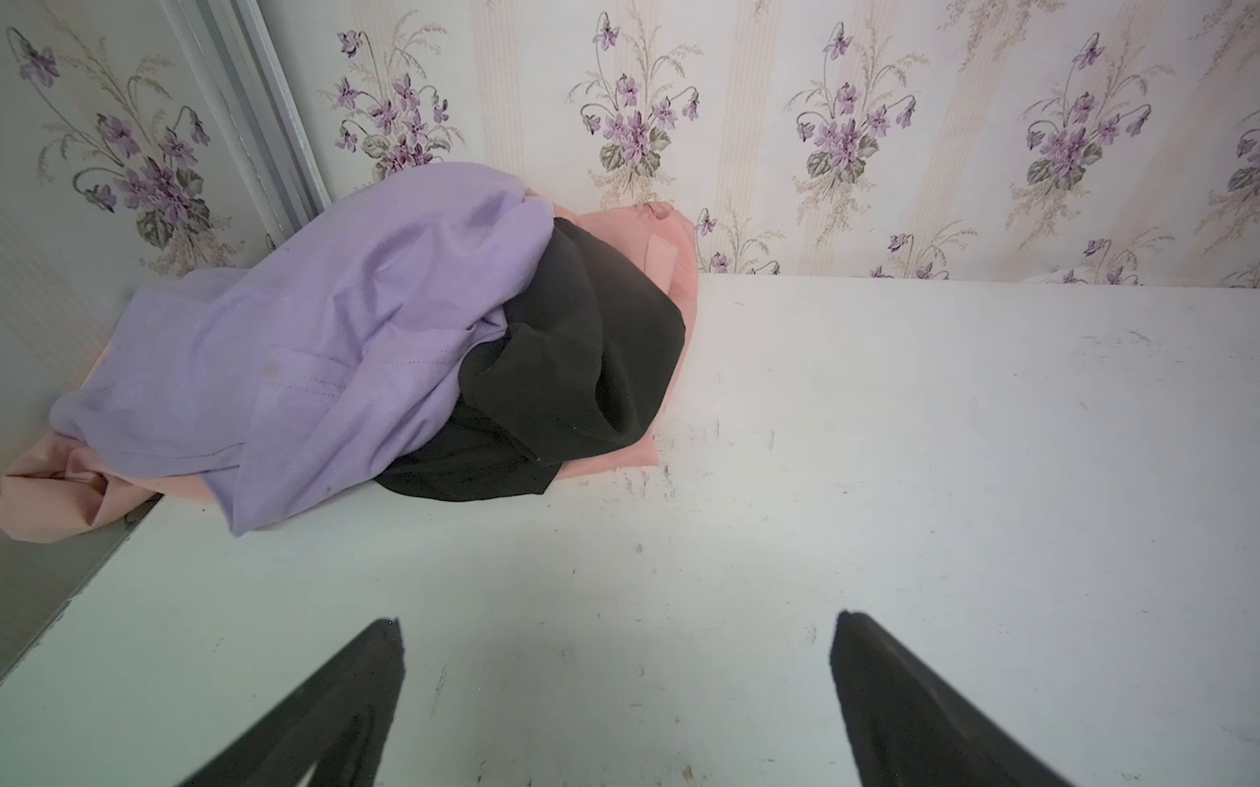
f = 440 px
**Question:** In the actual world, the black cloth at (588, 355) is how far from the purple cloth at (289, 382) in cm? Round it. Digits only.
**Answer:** 16

